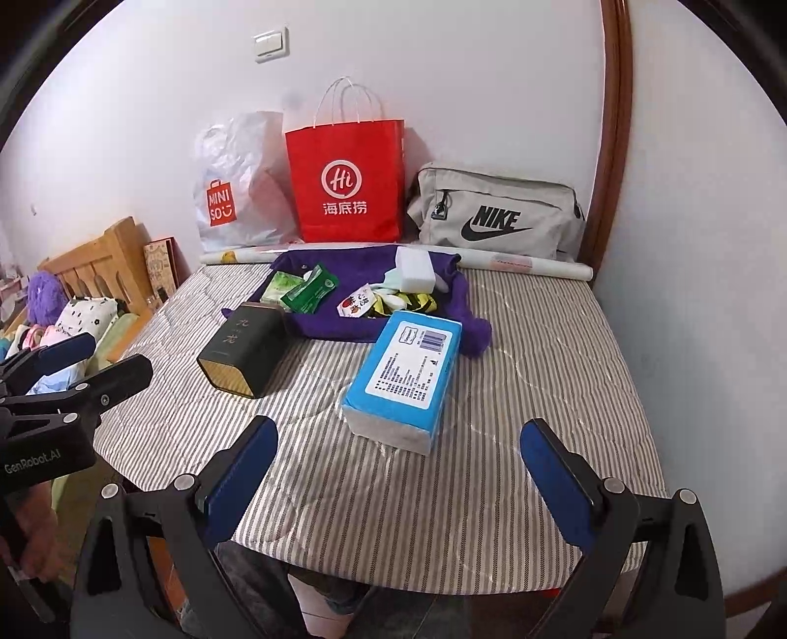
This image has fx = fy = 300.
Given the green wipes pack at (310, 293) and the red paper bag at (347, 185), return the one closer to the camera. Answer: I'd say the green wipes pack.
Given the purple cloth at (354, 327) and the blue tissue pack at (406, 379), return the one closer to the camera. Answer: I'd say the blue tissue pack.
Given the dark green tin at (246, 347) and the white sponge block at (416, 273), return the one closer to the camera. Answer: I'd say the dark green tin.
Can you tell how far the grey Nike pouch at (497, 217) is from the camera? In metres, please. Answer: The grey Nike pouch at (497, 217) sits about 0.537 m away.
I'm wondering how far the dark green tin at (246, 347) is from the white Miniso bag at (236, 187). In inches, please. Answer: Approximately 15.8 in.
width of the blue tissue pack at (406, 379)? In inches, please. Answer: About 3.7 in across.
